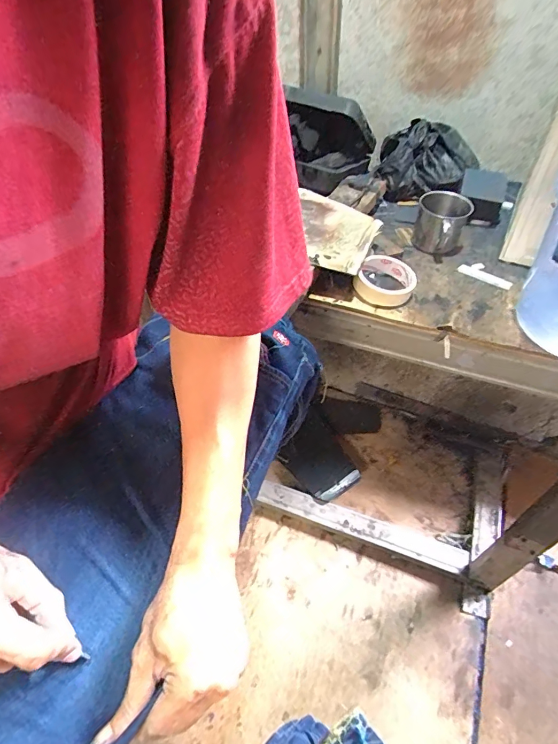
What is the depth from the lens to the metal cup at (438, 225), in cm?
69.4
